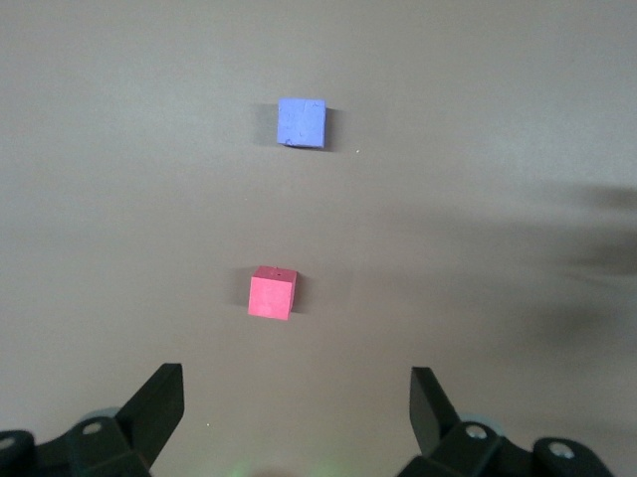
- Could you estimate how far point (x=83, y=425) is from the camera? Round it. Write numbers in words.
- Ten centimetres
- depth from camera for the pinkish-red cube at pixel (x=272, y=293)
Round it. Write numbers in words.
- Fifty-six centimetres
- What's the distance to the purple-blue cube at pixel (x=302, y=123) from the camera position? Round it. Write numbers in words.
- Fifty-one centimetres
